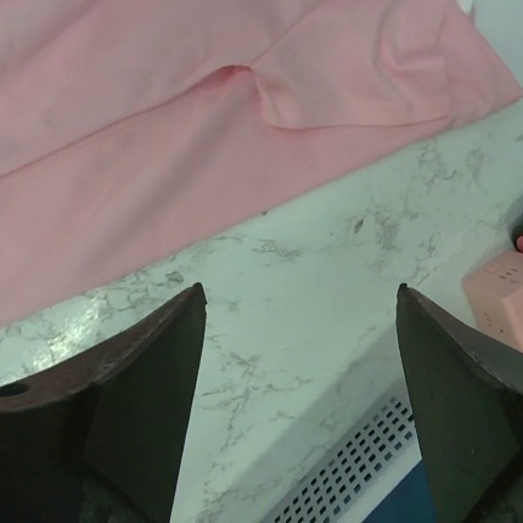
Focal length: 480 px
- If the end effector travels 4 inches straight along where it's pointed, does it stop short of the pink cloth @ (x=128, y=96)? Answer yes or no.
- yes
- How far laterally do the gripper fingers have to travel to be aligned with the pink cloth?
- 4.5 inches left, more or less.
